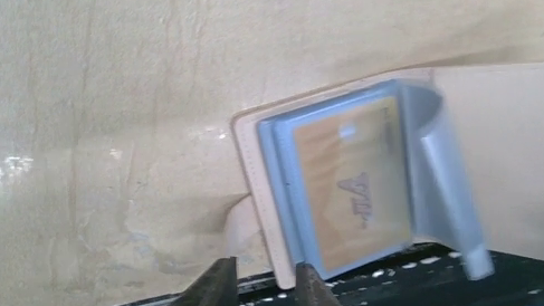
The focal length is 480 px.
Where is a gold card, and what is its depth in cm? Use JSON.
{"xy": [351, 150], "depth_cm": 24.5}
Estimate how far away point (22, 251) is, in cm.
22.1
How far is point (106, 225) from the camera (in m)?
0.23
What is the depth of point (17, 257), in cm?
22.1
